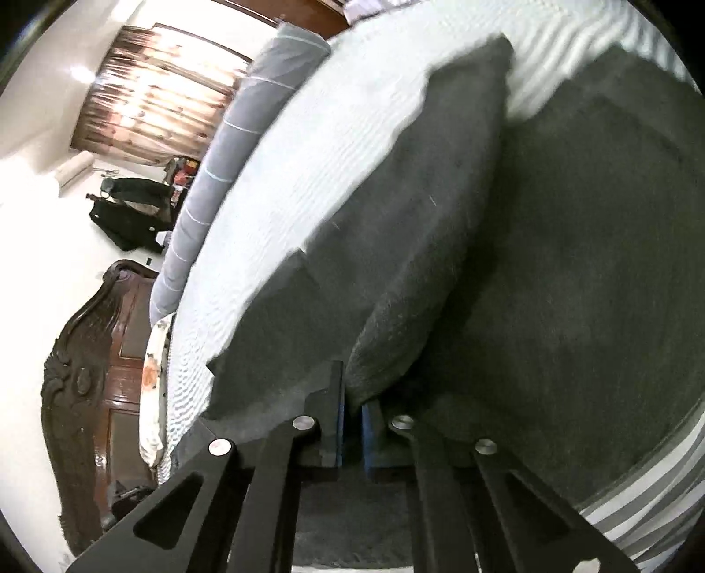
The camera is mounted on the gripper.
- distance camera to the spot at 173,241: 37 in
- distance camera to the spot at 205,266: 27 in
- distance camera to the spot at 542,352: 4 in
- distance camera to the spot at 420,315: 4 in
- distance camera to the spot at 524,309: 4 in
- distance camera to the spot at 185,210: 35 in
